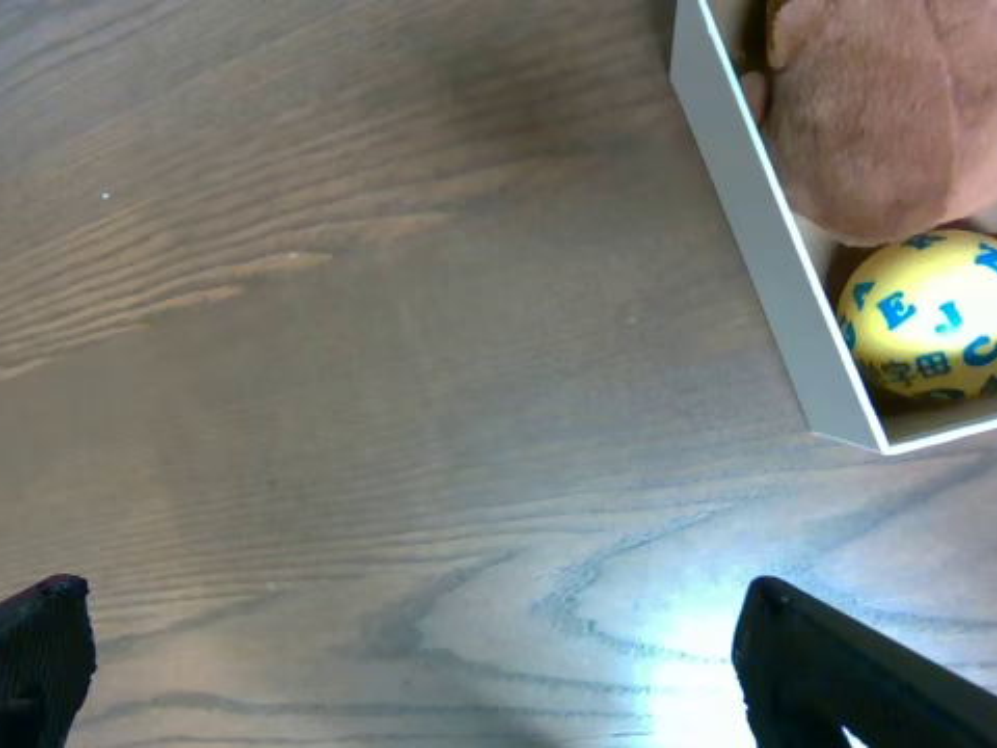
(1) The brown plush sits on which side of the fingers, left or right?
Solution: right
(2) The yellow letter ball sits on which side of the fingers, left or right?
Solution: right
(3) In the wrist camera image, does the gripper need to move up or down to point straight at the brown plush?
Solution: up
